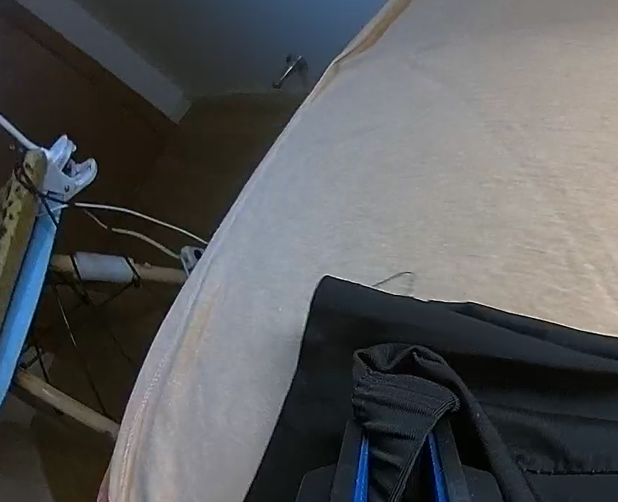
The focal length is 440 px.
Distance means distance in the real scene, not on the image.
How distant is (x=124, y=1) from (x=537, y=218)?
3.751ft

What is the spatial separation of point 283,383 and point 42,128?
1.294 meters

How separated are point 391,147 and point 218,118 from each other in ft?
3.732

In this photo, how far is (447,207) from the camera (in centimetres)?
19.1

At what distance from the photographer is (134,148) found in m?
1.357

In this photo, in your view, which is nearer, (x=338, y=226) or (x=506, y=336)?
(x=506, y=336)

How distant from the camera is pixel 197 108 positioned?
1.393 meters

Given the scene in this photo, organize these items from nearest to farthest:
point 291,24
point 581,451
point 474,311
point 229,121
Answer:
point 581,451, point 474,311, point 291,24, point 229,121

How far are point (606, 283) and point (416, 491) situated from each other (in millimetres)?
103

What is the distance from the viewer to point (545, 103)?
18.3 cm

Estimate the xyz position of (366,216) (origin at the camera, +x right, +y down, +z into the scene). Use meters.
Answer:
(0.028, -0.017, 0.219)

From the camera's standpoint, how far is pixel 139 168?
1.394 meters

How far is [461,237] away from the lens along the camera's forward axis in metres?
0.179

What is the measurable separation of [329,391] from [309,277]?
75 mm

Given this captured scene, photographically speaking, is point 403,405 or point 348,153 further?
point 348,153

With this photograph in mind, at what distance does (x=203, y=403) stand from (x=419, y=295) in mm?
135

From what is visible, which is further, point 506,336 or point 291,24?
point 291,24

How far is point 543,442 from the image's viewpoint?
0.105 meters

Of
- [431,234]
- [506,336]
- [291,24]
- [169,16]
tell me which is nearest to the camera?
[506,336]

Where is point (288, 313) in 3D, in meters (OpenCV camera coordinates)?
(-0.010, 0.031, 0.221)

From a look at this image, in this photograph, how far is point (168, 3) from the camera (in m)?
0.860

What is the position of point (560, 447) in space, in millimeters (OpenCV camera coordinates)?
(71, 55, 102)

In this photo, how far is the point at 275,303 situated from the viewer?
9.06 inches
